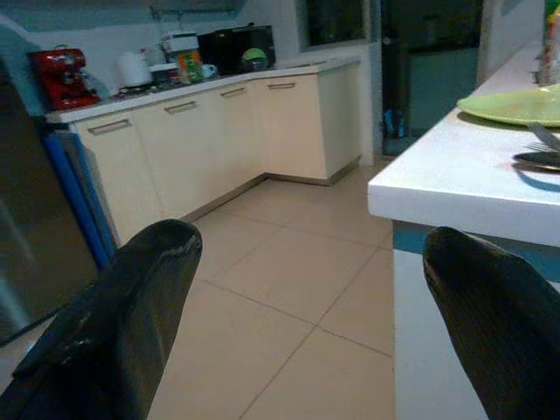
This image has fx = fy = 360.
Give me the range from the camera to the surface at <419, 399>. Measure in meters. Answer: It's 0.426 m away.
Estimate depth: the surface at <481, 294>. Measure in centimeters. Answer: The depth is 7.6 cm.
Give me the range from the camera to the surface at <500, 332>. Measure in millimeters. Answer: It's roughly 70 mm from the lens.
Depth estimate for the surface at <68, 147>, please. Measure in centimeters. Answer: 132.6 cm, roughly.
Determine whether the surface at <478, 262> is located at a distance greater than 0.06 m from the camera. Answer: yes
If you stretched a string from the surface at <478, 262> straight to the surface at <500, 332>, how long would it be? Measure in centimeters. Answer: Around 1.5 cm.
